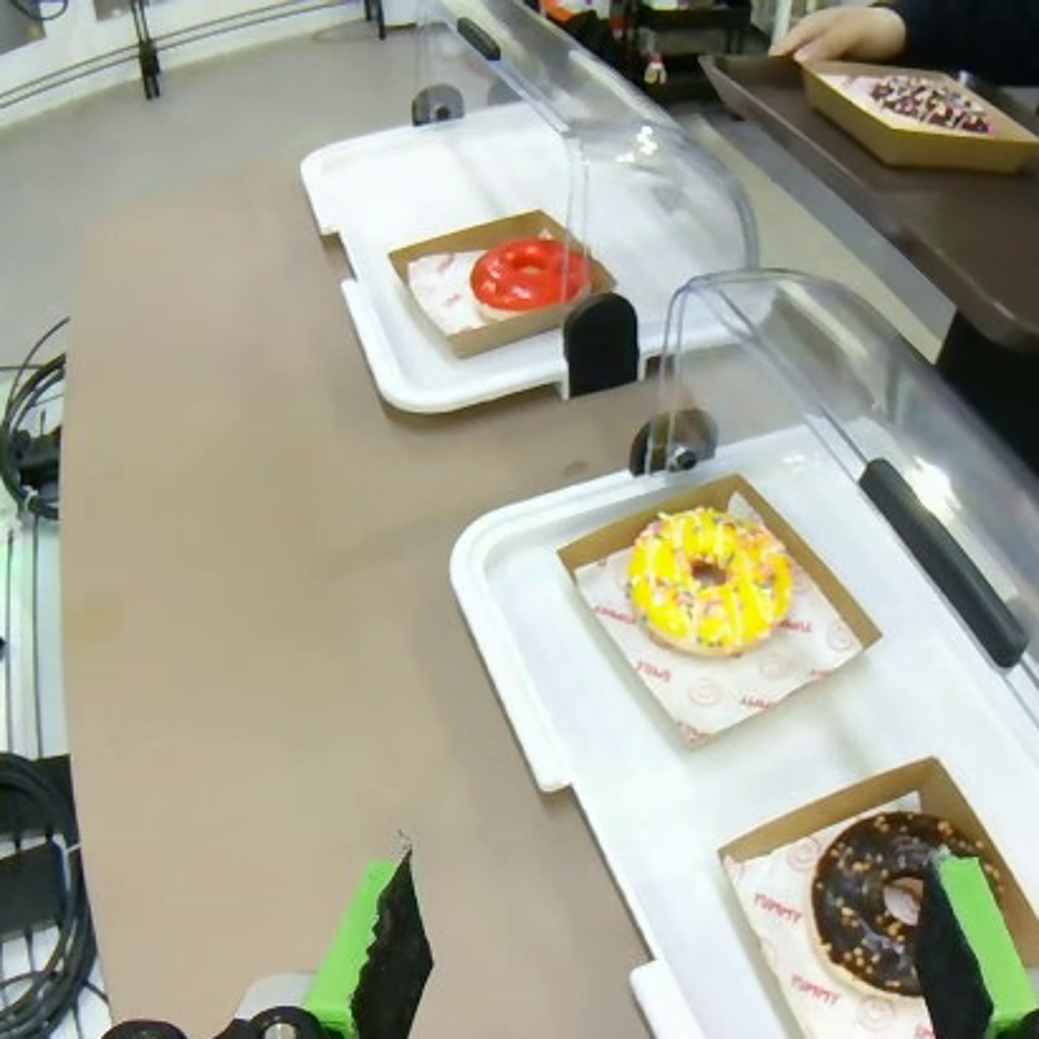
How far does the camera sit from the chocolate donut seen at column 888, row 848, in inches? 17 inches
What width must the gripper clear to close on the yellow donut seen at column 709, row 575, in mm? 90 millimeters
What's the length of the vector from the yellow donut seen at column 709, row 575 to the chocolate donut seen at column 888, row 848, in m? 0.18 meters
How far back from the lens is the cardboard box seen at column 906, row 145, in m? 0.54 meters
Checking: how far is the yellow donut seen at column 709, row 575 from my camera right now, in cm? 51 centimeters
